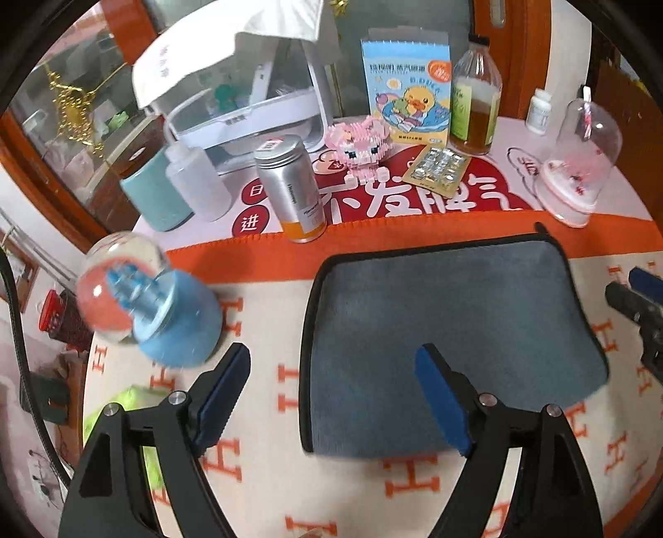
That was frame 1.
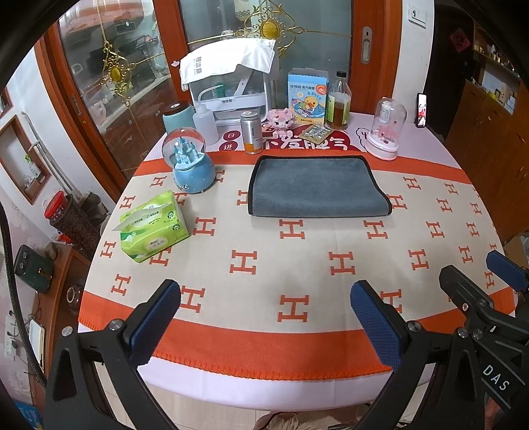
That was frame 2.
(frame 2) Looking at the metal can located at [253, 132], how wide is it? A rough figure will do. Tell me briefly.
Looks like 5 cm.

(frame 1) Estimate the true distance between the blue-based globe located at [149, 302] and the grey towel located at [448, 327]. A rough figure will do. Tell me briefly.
Roughly 26 cm.

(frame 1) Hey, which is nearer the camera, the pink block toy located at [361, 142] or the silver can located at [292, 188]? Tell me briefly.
The silver can is the nearer one.

